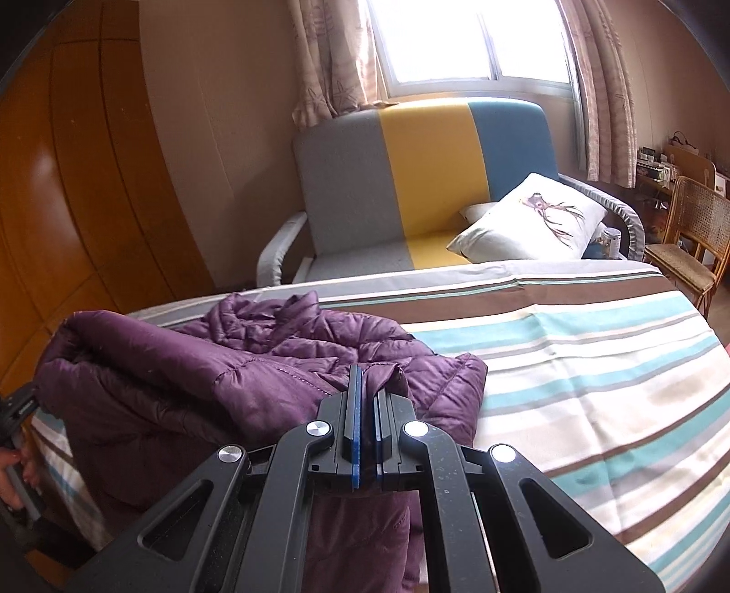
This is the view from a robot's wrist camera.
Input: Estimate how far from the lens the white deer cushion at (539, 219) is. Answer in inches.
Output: 25.3
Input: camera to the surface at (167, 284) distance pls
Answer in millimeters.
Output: 1341
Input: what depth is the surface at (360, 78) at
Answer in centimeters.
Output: 92.3
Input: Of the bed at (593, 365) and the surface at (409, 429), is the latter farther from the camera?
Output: No
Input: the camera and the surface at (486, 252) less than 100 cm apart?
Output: Yes
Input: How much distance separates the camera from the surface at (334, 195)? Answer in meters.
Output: 1.068
